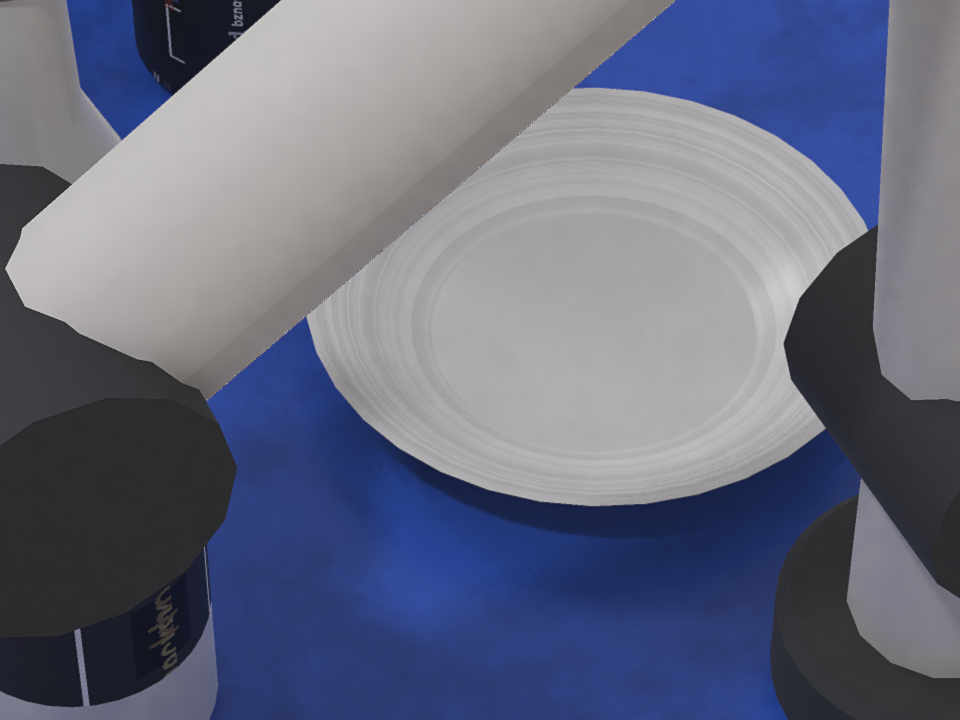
Question: How far is the spot at column 223, row 34 away from the plate at column 597, row 307?
[A] 0.16 metres
[B] 0.09 metres
[C] 0.27 metres
[D] 0.06 metres
Answer: [A]

Question: Quick one: depth of the plate at column 597, row 307?
[A] 2.50 metres
[B] 1.20 metres
Answer: [B]

Question: The spot at column 528, row 191 is how far from the camera?
[A] 1.23 metres
[B] 2.68 metres
[C] 0.57 metres
Answer: [A]

Question: Which is closer to the camera if you compare the spot at column 124, row 127 and the spot at column 899, row 677?
[A] the spot at column 124, row 127
[B] the spot at column 899, row 677
Answer: [B]

Question: Find the distance between the spot at column 223, row 34 and the camera.
[A] 0.61 metres
[B] 5.15 metres
[C] 2.52 metres
[D] 1.24 metres
Answer: [D]

Question: Which is the more distant of the spot at column 842, row 358 and the spot at column 742, row 259?
[A] the spot at column 742, row 259
[B] the spot at column 842, row 358
Answer: [A]

Question: Is the spot at column 706, row 201 less than 0.89 metres from the camera?
[A] Yes
[B] No
Answer: [B]

